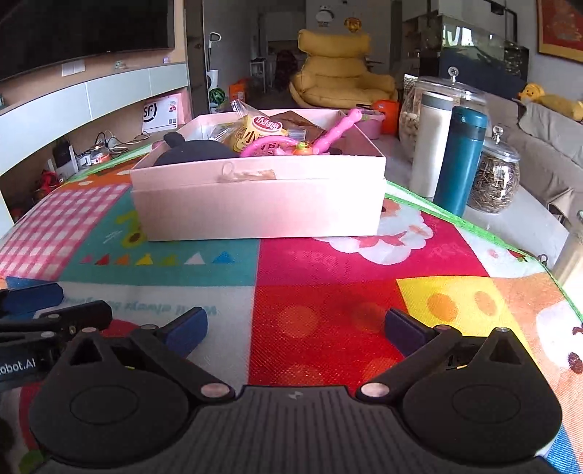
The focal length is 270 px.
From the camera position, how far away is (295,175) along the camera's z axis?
0.187 metres

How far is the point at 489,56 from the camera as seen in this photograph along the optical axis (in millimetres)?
1425

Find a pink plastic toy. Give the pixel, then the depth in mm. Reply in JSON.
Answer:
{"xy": [328, 135], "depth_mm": 243}

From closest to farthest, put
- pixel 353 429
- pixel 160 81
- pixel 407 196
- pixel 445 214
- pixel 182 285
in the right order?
pixel 353 429 < pixel 182 285 < pixel 445 214 < pixel 407 196 < pixel 160 81

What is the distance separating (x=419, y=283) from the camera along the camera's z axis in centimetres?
17.8

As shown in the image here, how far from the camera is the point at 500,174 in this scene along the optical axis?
1.432ft

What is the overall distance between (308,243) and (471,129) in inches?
13.37

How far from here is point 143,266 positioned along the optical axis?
0.193 metres

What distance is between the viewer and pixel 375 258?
198mm

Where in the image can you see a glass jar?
(496, 175)

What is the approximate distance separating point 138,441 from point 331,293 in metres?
0.149

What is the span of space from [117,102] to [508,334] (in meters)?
1.605

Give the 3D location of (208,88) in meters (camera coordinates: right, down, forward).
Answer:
(-0.843, -1.508, 2.198)

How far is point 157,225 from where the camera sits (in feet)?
0.674

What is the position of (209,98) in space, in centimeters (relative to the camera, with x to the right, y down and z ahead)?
(-83.7, -141.8, 225.4)

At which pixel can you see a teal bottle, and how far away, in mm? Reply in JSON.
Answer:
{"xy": [461, 160], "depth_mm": 369}

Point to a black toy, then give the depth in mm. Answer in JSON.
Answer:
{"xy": [193, 153], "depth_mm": 199}

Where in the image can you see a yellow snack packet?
(255, 135)

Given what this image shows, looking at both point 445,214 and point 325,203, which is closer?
point 325,203

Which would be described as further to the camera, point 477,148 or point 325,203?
point 477,148

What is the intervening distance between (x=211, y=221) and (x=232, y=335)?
0.315ft

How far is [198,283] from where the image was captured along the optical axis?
18.1cm

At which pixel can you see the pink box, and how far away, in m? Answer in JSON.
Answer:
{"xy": [259, 208], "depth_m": 0.200}
